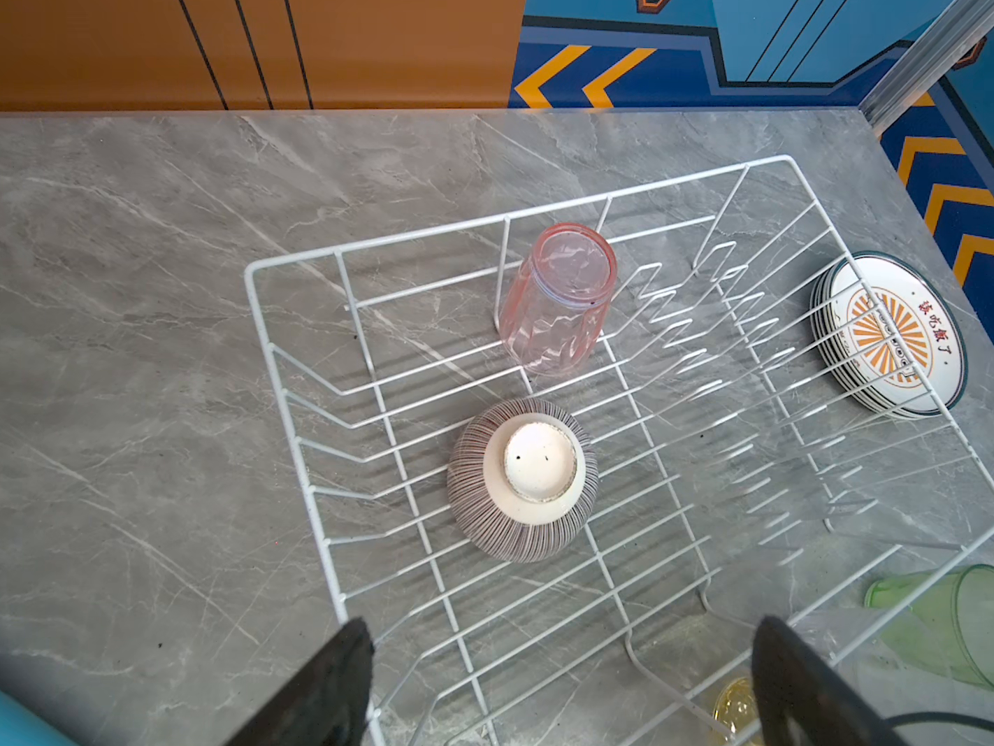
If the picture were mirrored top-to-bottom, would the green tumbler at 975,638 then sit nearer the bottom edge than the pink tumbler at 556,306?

no

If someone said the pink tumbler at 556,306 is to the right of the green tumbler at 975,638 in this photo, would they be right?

no

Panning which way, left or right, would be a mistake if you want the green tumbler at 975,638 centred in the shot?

left

